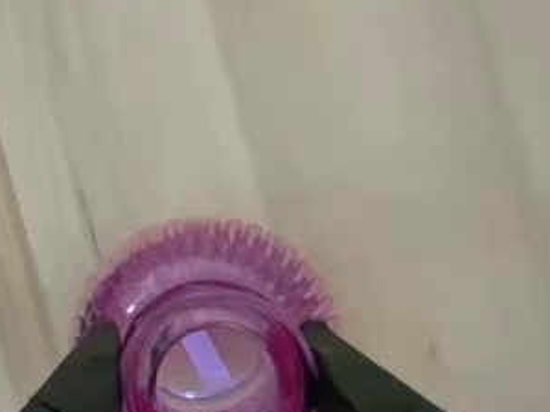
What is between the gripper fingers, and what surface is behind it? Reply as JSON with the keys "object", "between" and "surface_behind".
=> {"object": "translucent pinkish-purple object with a round opening", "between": "two dark gripper fingers", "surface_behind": "pale wood-grain surface"}
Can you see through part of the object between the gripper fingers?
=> Yes, it is see-through in places.
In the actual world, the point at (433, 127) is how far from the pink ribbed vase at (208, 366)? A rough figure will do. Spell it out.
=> seventeen centimetres
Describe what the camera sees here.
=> A translucent pinkish-purple glass or plastic object with a round opening and a ridged rim sits at the bottom of the view, between two dark gripper fingers. Behind it is a pale surface with a wood-like grain. The rest of the surface in view looks empty.
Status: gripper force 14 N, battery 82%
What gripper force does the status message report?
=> 14 N
